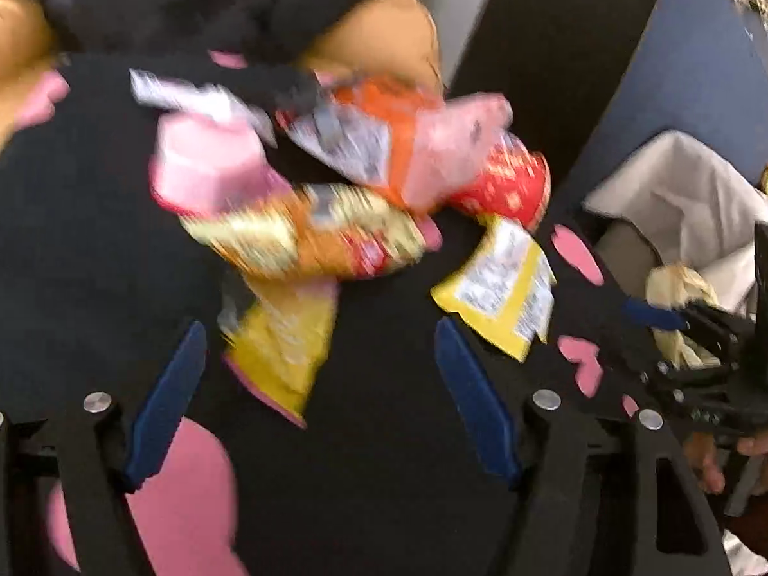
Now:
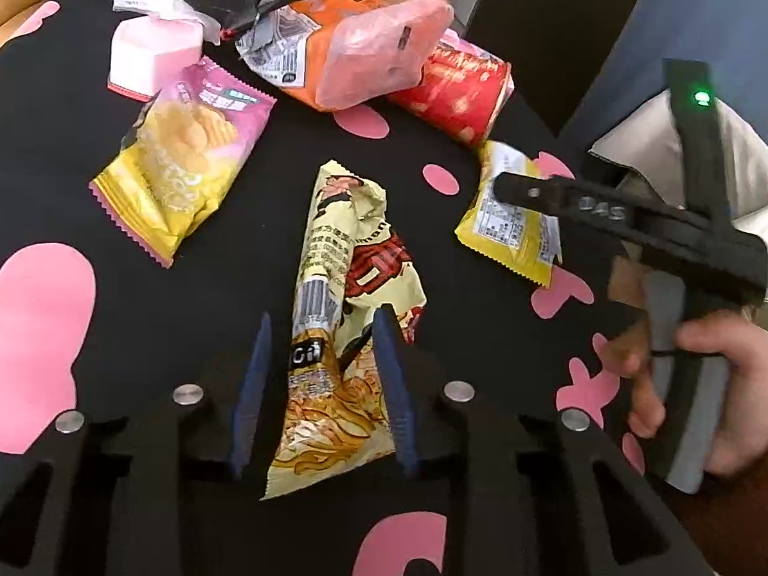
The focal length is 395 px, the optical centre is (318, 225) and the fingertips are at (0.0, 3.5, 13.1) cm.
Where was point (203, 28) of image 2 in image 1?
[258, 129]
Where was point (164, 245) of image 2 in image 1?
[295, 405]
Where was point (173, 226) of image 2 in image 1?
[297, 381]
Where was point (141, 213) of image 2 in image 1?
[275, 378]
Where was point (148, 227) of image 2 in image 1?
[281, 390]
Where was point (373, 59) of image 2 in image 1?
[451, 156]
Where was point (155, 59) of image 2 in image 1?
[215, 174]
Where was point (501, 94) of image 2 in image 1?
[545, 188]
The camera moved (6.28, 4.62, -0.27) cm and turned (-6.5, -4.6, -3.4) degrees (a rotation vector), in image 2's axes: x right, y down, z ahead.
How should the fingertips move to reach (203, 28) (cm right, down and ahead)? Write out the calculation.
Match in image 1: (258, 129)
Lens distortion: too large to triangulate
Depth by eye ≈ 23.4 cm
Right of the camera ≈ -7.8 cm
Down from the camera ≈ -13.2 cm
Offset = (right, down, depth) − fingertips = (-7.8, -13.2, 23.4) − (0.0, 3.5, 13.1) = (-7.8, -16.7, 10.3) cm
Between the fingers? no
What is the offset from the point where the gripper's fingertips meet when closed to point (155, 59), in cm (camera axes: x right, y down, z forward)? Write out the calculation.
Match in image 1: (215, 174)
Lens distortion: too large to triangulate
Depth by eye ≈ 20.1 cm
Right of the camera ≈ -9.5 cm
Down from the camera ≈ -9.6 cm
Offset = (right, down, depth) − fingertips = (-9.5, -9.6, 20.1) − (0.0, 3.5, 13.1) = (-9.5, -13.1, 7.0) cm
Between the fingers? no
